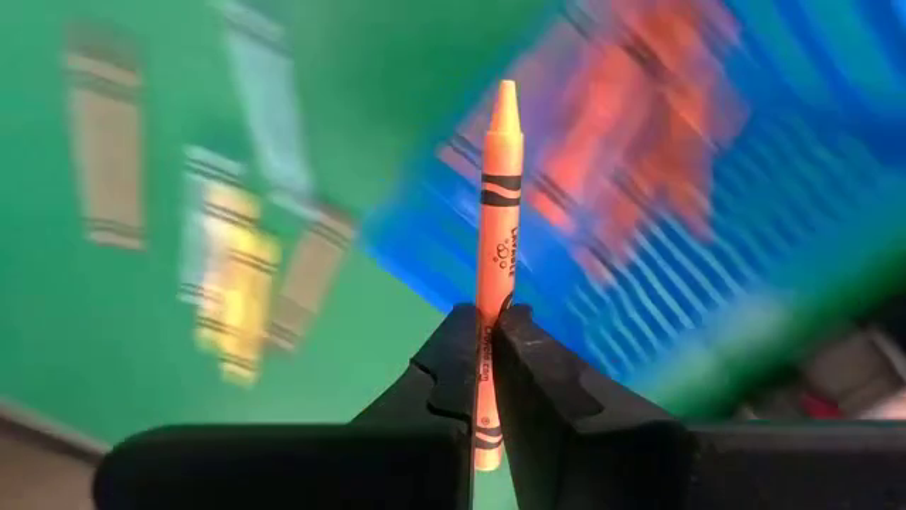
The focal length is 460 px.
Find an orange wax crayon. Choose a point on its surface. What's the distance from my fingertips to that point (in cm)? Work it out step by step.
Where the fingertips would meet: at (495, 329), depth ≈ 10.9 cm
Orange wax crayon: at (501, 172), depth ≈ 9.3 cm
Ahead = object depth − fingertip depth = 9.3 − 10.9 = -1.6 cm
Right of the fingertips ≈ 0.0 cm
Down from the fingertips ≈ -3.4 cm
Total distance = √(ahead² + right² + down²) = √((-1.6)² + 0.0² + (-3.4)²) = 3.8 cm
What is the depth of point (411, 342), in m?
0.232
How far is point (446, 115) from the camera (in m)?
0.182
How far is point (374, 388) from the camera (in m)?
0.246
